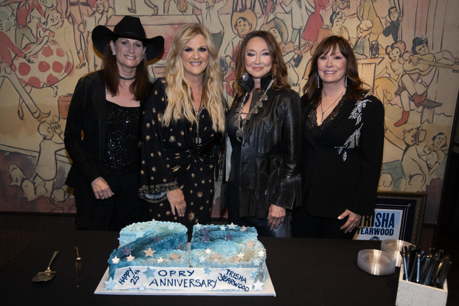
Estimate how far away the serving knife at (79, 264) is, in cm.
129.0
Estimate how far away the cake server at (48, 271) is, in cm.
125.2
